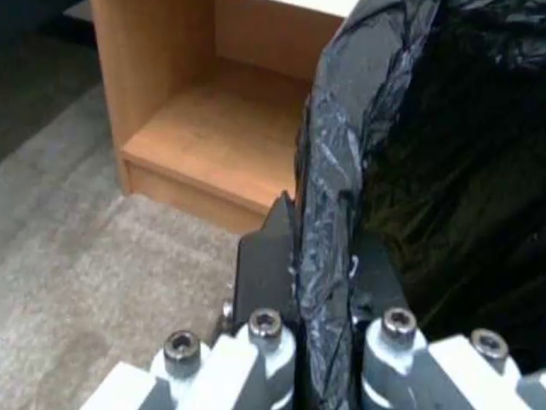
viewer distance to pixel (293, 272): 4 inches.
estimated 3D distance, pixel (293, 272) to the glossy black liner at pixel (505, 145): 5 inches.
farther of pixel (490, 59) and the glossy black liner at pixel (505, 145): The glossy black liner at pixel (505, 145).
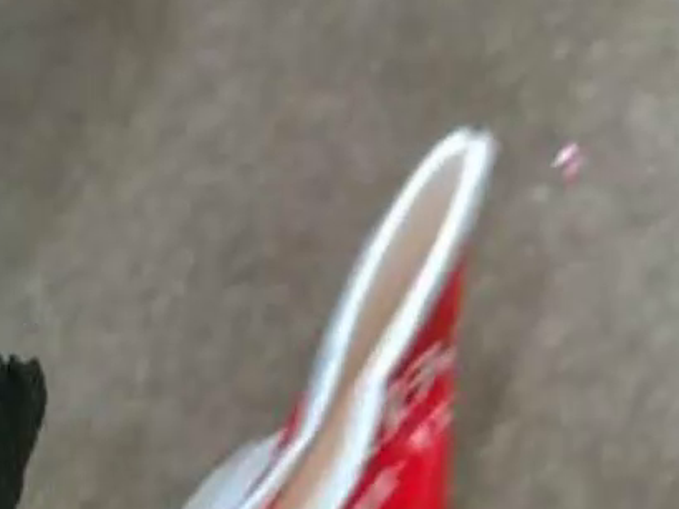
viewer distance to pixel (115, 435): 10 inches.
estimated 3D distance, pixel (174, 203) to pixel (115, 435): 3 inches.
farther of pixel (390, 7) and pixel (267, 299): Pixel (390, 7).
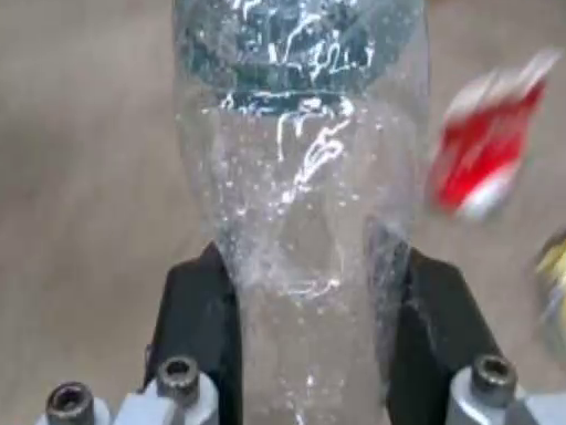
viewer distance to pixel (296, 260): 4 inches.
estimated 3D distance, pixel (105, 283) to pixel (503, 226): 14 inches.
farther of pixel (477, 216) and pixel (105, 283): Pixel (477, 216).
